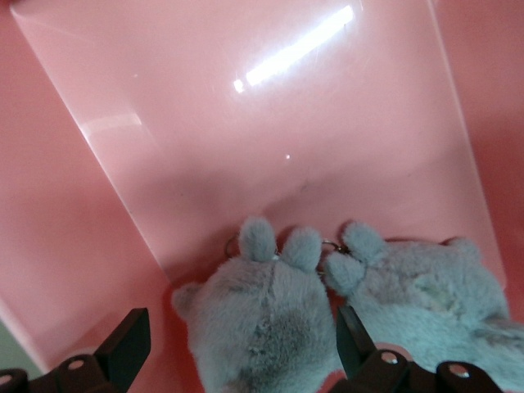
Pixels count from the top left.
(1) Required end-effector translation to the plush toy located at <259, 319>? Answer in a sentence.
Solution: Along the gripper's own axes, the plush toy located at <259, 319> is offset from the fingertips by 8 mm right, 2 mm down and 4 mm back.
